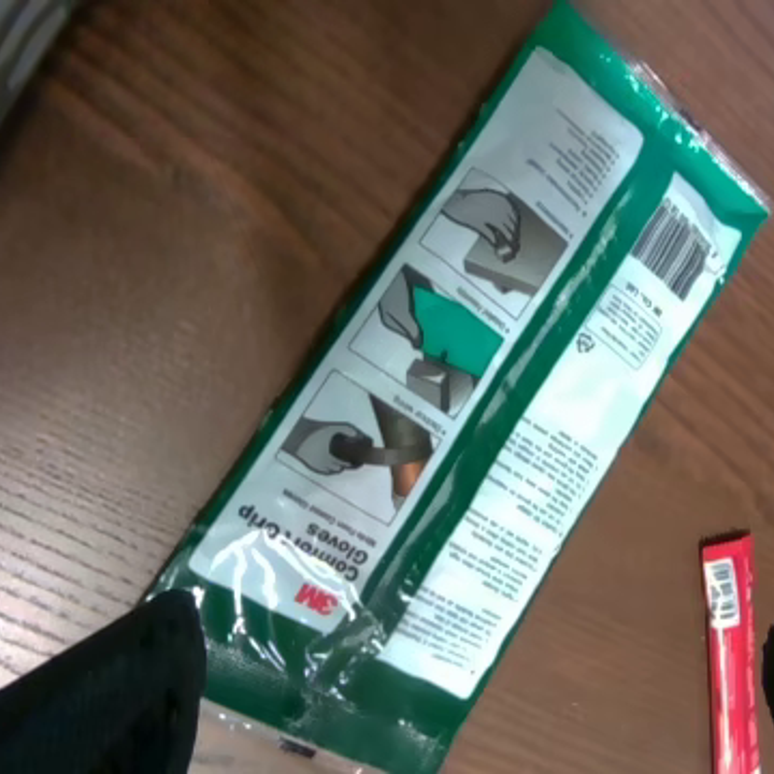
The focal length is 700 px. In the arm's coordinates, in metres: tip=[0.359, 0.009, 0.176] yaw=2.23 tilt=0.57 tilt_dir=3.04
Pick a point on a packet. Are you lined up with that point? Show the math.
Packet: pixel (366, 551)
Going straight down, the gripper lands at: (294, 454)
Offset right in the image ≈ 0.026 m
Offset up in the image ≈ -0.038 m
Image right, in the arm's axes = (cos(yaw), sin(yaw)) = (cos(2.23), sin(2.23)) = (-0.612, 0.790)
Image up, in the arm's axes = (-sin(yaw), cos(yaw)) = (-0.790, -0.612)
Move = offset right × image right + offset up × image up = 0.026 × (-0.612, 0.790) + (-0.038) × (-0.790, -0.612) = (0.014, 0.044) m
Target = tip + move = (0.359, 0.009) + (0.014, 0.044) = (0.373, 0.053) m
Distance to move = √(0.014² + 0.044²) = 0.046 m
Lined up (within 0.02 m)? 0.046 ≥ 0.02, so no
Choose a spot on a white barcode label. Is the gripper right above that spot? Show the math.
White barcode label: pixel (721, 572)
Going straight down, the gripper lands at: (294, 454)
Offset right in the image ≈ 0.203 m
Offset up in the image ≈ -0.070 m
Image right, in the arm's axes = (cos(yaw), sin(yaw)) = (cos(2.23), sin(2.23)) = (-0.612, 0.790)
Image up, in the arm's axes = (-sin(yaw), cos(yaw)) = (-0.790, -0.612)
Move = offset right × image right + offset up × image up = 0.203 × (-0.612, 0.790) + (-0.070) × (-0.790, -0.612) = (-0.069, 0.203) m
Target = tip + move = (0.359, 0.009) + (-0.069, 0.203) = (0.290, 0.212) m
Distance to move = √((-0.069)² + 0.203²) = 0.214 m
Lined up (within 0.02 m)? 0.214 ≥ 0.02, so no
